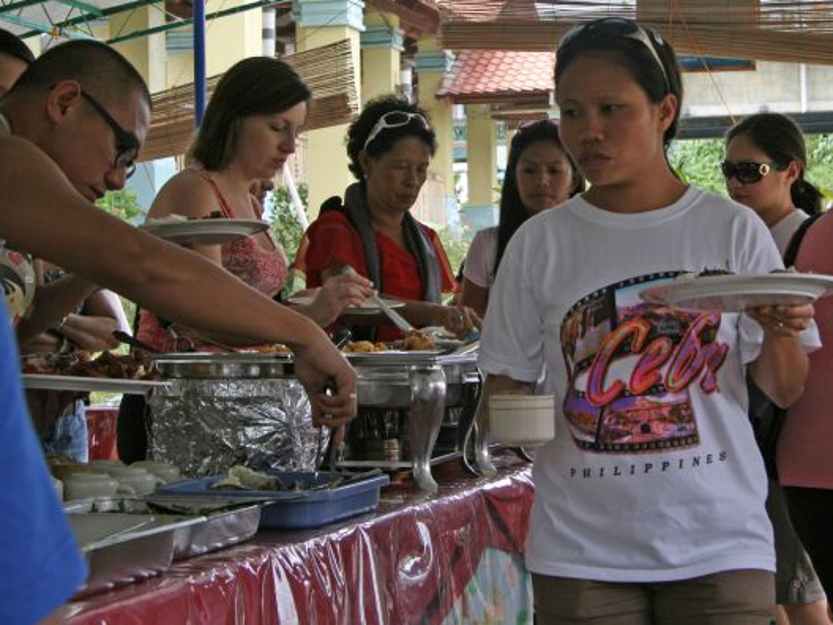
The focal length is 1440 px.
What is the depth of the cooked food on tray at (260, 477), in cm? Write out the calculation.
Endpoints: (212, 482), (298, 486)
Real span: about 13.9 cm
Span in pixels = sqrt((298 - 212)^2 + (486 - 482)^2) = 86 px
Distance = focal length * real span / span in pixels = 1440 * 13.9 / 86 = 232.7 cm
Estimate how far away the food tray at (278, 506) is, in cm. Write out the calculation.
Endpoints: (154, 499), (381, 496)
Real span: about 36.4 cm
Span in pixels = sqrt((381 - 154)^2 + (499 - 496)^2) = 227 px
Distance = focal length * real span / span in pixels = 1440 * 36.4 / 227 = 230.9 cm
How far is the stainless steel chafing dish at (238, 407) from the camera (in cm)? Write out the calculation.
Endpoints: (150, 429), (331, 431)
Real span: about 31.4 cm
Span in pixels = sqrt((331 - 150)^2 + (431 - 429)^2) = 181 px
Distance = focal length * real span / span in pixels = 1440 * 31.4 / 181 = 249.8 cm
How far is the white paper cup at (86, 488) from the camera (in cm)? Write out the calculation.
Endpoints: (63, 488), (118, 482)
Real span: about 8.1 cm
Span in pixels = sqrt((118 - 63)^2 + (488 - 482)^2) = 55 px
Distance = focal length * real span / span in pixels = 1440 * 8.1 / 55 = 212.1 cm
